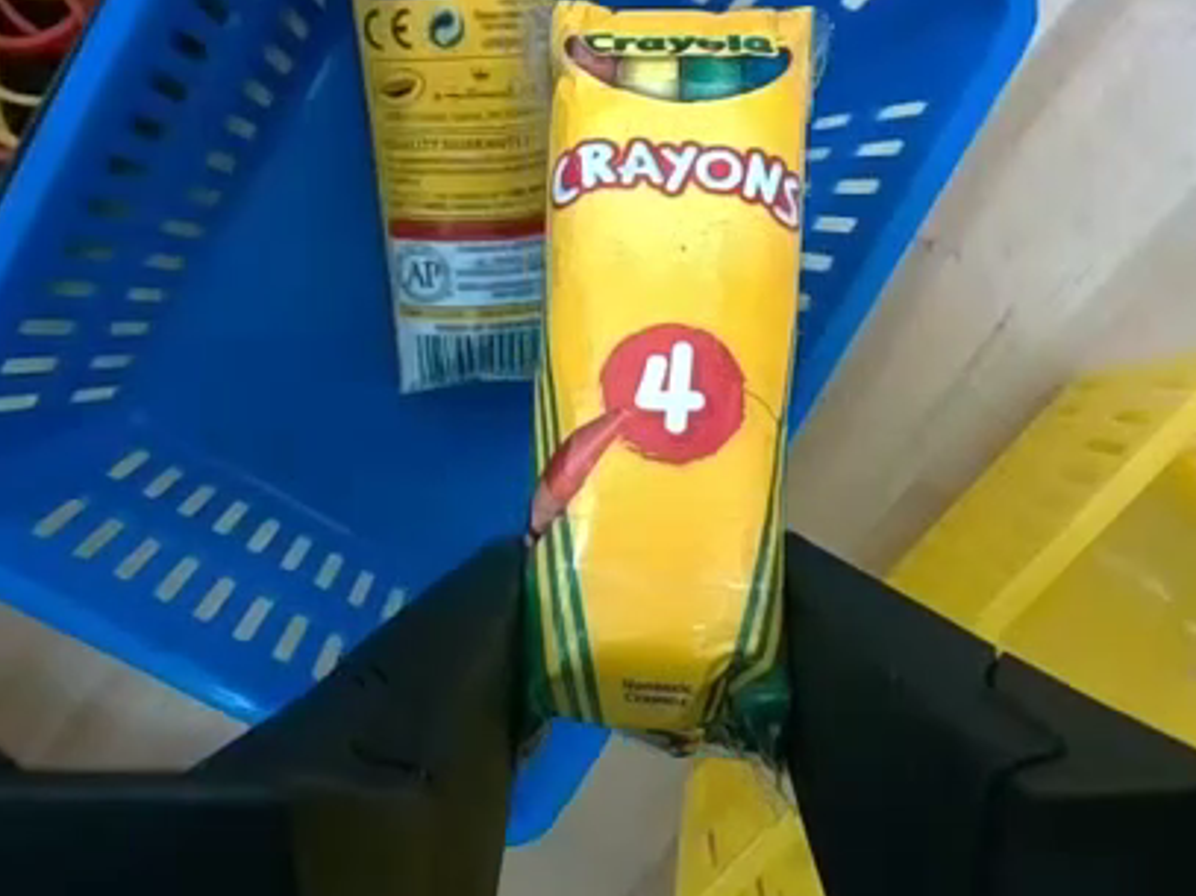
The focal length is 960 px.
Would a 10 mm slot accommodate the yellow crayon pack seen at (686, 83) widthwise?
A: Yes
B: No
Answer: B
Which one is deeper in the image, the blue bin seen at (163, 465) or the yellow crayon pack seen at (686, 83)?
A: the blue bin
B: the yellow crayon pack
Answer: A
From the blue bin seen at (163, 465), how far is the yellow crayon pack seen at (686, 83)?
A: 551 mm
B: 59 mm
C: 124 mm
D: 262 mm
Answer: C
